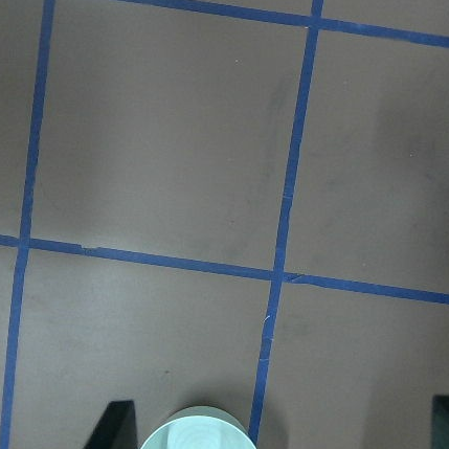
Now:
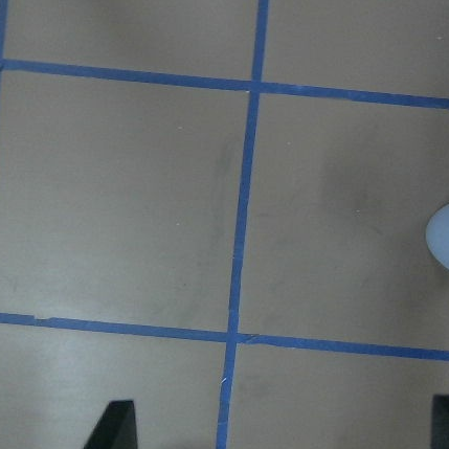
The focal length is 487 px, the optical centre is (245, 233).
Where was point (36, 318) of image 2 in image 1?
[83, 247]
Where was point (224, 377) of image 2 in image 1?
[267, 315]
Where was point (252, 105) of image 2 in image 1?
[310, 41]
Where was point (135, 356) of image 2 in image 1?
[180, 290]
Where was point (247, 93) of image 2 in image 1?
[306, 29]
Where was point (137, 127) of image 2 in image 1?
[193, 58]
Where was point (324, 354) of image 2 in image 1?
[368, 297]
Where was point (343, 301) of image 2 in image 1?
[390, 245]
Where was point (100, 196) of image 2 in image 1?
[153, 127]
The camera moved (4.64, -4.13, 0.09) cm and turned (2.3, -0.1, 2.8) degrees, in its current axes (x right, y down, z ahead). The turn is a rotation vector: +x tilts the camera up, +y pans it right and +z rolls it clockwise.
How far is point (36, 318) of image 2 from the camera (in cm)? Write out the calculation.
In image 1: (83, 247)
Lens distortion: small
Corrected for the turn = (83, 247) rotated by (-2.3, 0.1, -2.8) degrees = (85, 274)
Disparity in x = 85 - 36 = 49 px
Pixels from centre = 85 - 245 = -160 px
Depth = (focal length × move right - pixels from centre × move ahead) / disparity = (487 × 4.64 - (-160) × 0.09) / 49 = (2259.68 - (-14.4)) / 49 = 2274.08 / 49 = 46.4 cm
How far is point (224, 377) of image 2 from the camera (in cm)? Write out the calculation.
In image 1: (267, 315)
Lens distortion: small
Corrected for the turn = (267, 315) rotated by (-2.3, 0.1, -2.8) degrees = (273, 334)
Disparity in x = 273 - 224 = 49 px
Pixels from centre = 273 - 245 = 28 px
Depth = (focal length × move right - pixels from centre × move ahead) / disparity = (487 × 4.64 - 28 × 0.09) / 49 = (2259.68 - 2.52) / 49 = 2257.16 / 49 = 46.1 cm
